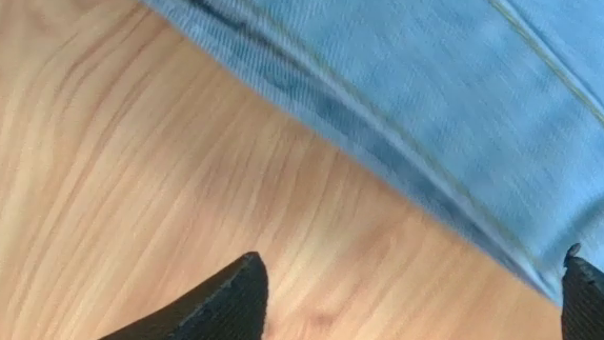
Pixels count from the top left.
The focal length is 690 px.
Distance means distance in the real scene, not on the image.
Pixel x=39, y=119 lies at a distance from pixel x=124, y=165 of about 2.6 cm.
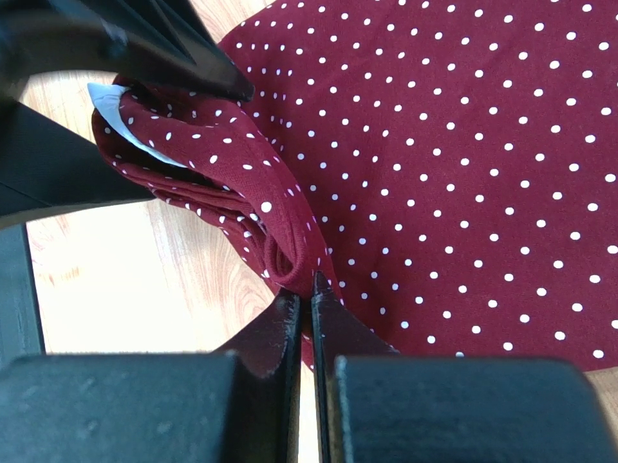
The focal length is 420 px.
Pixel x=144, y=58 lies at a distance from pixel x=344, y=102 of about 10.7 cm.
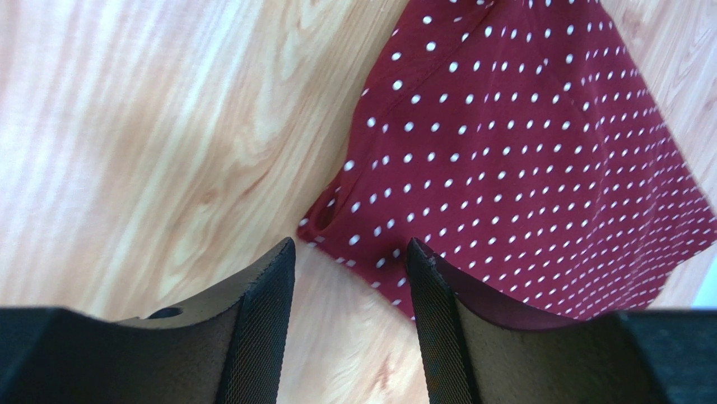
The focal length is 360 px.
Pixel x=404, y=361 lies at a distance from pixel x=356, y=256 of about 8.7 cm.
